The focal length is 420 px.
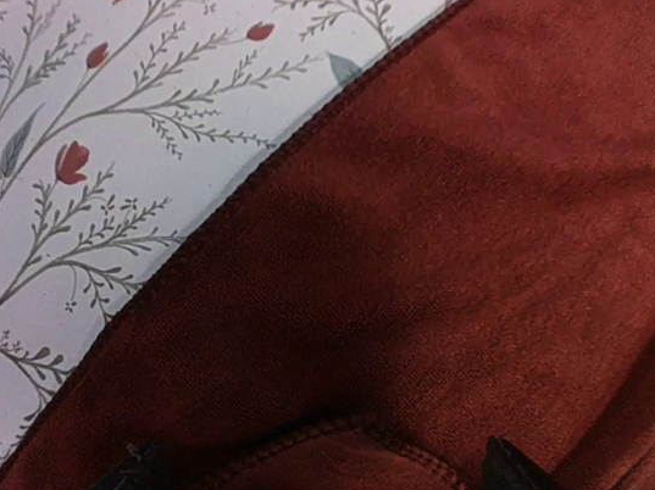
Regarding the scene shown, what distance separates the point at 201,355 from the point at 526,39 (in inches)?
6.48

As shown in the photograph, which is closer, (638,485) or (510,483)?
(510,483)

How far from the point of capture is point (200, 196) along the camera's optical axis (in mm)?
127

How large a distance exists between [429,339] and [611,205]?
0.295ft

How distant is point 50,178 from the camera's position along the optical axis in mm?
124

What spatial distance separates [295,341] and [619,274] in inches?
4.79

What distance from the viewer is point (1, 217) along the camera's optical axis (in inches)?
4.79

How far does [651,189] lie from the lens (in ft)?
0.440

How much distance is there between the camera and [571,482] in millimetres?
121

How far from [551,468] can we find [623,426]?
35mm

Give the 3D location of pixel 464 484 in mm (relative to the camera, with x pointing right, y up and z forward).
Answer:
(47, -81, 120)

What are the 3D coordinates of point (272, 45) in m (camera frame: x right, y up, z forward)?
(-0.019, 0.069, 0.131)

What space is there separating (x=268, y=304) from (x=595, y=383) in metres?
0.123

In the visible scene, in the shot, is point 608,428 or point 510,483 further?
point 608,428

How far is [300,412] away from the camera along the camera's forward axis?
12.2cm

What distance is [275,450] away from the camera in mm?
119

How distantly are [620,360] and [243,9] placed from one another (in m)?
0.192

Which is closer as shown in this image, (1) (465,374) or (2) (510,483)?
(2) (510,483)

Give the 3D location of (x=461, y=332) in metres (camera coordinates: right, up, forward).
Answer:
(0.043, -0.028, 0.127)

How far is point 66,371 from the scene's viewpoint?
0.121m

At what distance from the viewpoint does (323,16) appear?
0.133 m
